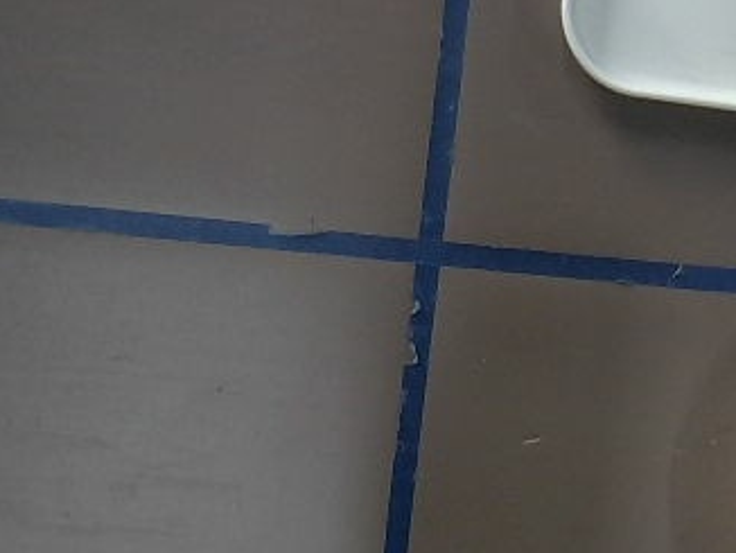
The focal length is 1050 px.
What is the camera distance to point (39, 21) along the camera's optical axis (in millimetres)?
418

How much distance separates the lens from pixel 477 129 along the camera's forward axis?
0.42 m

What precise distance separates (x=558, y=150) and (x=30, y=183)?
209 millimetres

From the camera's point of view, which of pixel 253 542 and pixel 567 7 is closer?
pixel 567 7

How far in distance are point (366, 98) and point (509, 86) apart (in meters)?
0.06

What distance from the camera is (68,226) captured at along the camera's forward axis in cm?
42.3

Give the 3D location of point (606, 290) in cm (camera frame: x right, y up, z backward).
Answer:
(9.6, -0.6, -42.4)

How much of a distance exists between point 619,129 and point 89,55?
20.9 cm

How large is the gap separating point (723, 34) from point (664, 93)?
0.04 m

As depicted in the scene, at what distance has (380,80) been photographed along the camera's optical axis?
419mm

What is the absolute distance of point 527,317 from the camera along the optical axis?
16.73 inches

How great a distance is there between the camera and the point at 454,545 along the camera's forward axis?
431 mm

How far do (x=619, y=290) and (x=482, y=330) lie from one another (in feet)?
0.19

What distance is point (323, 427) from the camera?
16.86 inches

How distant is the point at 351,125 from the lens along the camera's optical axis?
42.0 centimetres

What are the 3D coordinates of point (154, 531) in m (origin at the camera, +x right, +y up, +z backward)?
(-0.089, -0.107, -0.431)

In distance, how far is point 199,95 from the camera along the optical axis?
0.42m

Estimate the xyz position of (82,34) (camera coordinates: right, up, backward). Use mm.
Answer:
(-110, 93, -418)

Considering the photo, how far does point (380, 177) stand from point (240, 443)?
0.402ft
